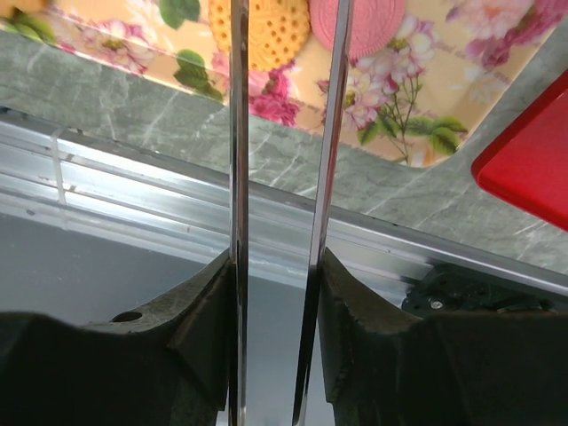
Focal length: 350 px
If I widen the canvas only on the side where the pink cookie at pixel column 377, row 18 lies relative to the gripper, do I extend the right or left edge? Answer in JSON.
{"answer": "right"}
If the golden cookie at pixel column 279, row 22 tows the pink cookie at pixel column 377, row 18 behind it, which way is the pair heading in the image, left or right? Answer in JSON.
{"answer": "left"}
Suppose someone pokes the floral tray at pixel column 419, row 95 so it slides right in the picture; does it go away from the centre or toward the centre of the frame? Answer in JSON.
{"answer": "away from the centre"}
